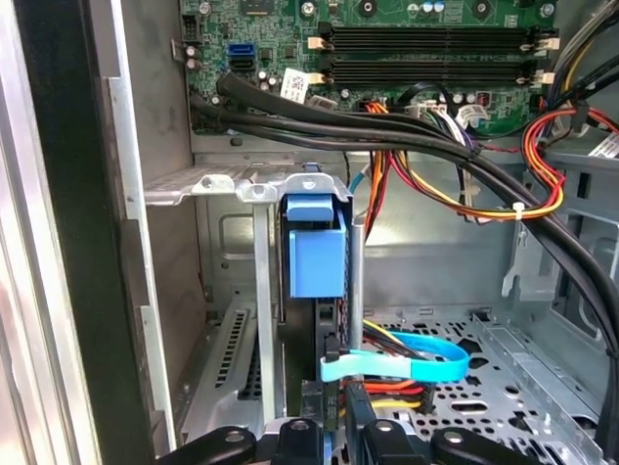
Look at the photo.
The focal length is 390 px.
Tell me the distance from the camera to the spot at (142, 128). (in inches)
7.5 in
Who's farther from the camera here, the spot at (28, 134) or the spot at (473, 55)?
The spot at (473, 55)
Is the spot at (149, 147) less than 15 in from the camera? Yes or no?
Yes
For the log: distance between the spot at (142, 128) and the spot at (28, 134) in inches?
3.2 in
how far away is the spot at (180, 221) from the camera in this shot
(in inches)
9.9 in
